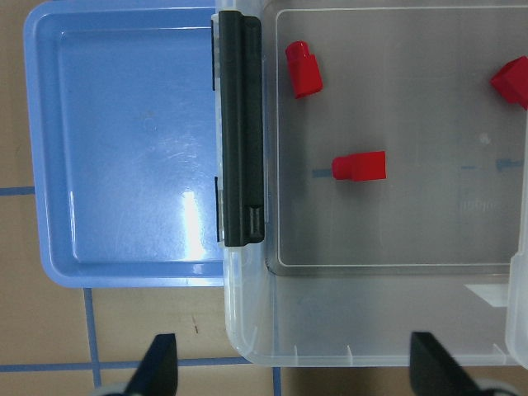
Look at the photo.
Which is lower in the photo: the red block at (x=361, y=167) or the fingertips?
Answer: The fingertips
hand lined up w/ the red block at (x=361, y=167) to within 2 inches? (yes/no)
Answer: No
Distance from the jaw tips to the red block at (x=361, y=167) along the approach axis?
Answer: Approximately 275 millimeters
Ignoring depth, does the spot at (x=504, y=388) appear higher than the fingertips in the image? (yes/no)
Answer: No
